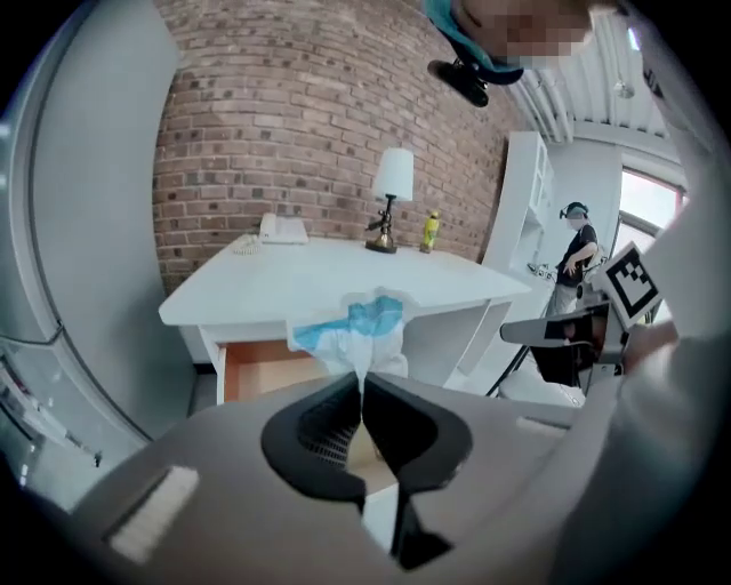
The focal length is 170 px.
Can the camera see the open drawer right now? Write 1 for yes and 0 for no.
1
